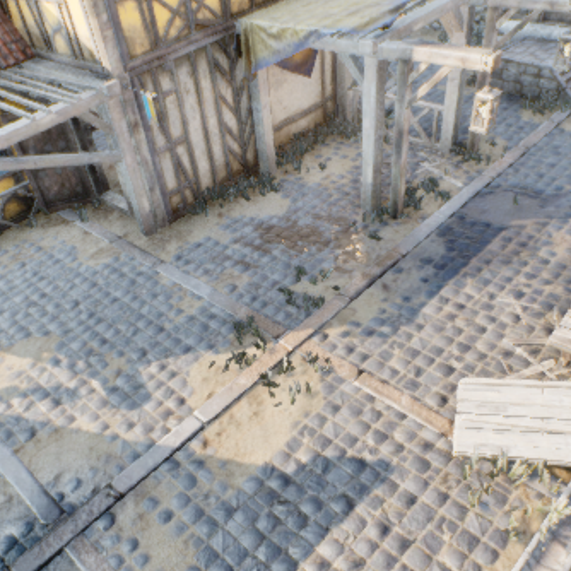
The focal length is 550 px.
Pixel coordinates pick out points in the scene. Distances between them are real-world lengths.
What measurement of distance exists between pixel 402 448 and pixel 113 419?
394 cm

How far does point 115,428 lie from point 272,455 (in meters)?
2.27

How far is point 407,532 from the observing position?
5.82m

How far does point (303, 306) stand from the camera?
29.3ft

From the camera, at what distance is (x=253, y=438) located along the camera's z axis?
696 cm

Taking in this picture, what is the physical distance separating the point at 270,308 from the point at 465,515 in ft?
14.3

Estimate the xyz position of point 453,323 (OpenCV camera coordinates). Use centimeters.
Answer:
(248, 64, 834)

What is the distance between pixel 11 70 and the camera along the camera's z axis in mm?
10429

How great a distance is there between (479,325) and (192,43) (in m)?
6.89

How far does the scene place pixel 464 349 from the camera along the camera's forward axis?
7913mm

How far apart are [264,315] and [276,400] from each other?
1808 millimetres

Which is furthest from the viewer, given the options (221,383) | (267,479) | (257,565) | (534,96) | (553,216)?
(534,96)

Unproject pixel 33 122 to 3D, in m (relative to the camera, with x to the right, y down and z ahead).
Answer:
(-3.89, -2.43, 8.51)

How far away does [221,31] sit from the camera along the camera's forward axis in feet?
34.9

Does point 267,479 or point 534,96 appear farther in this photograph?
point 534,96

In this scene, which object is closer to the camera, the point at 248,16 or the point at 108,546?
the point at 108,546

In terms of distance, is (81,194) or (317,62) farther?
(317,62)

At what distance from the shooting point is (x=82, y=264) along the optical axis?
10484 millimetres

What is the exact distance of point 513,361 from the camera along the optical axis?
7664 mm

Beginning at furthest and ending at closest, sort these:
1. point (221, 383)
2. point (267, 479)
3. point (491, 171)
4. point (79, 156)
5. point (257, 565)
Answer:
point (491, 171), point (79, 156), point (221, 383), point (267, 479), point (257, 565)

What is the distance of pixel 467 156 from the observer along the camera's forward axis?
39.4 ft

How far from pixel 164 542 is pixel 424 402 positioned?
147 inches

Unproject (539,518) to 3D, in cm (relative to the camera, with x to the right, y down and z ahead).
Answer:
(274, 256, 585)
